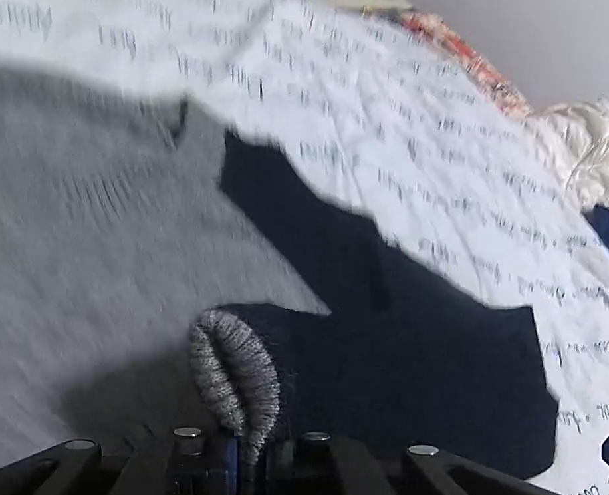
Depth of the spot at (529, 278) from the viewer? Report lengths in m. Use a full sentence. The range from the camera to the spot at (529, 278) is 0.416m.
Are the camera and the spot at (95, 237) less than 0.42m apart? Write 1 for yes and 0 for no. 1
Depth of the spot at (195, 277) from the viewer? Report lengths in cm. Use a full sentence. In camera coordinates, the spot at (195, 277) has a depth of 20.0cm.
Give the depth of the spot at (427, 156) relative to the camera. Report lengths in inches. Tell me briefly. The spot at (427, 156) is at a depth of 17.2in.
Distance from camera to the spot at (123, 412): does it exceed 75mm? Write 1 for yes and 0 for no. 1
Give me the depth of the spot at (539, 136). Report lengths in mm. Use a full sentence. In this image, the depth of the spot at (539, 136) is roughly 673mm.
